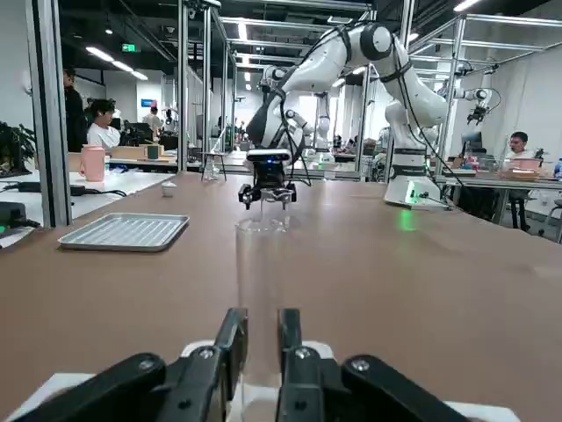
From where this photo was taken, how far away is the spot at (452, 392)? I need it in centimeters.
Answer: approximately 30.6 cm
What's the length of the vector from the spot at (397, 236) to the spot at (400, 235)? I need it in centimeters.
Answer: approximately 1.8 cm
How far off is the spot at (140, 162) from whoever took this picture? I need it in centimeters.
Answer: approximately 251.4 cm
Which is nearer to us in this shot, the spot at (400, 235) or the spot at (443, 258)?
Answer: the spot at (443, 258)
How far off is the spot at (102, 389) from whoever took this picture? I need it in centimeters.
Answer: approximately 9.2 cm
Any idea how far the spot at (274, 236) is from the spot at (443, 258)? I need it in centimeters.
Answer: approximately 62.7 cm
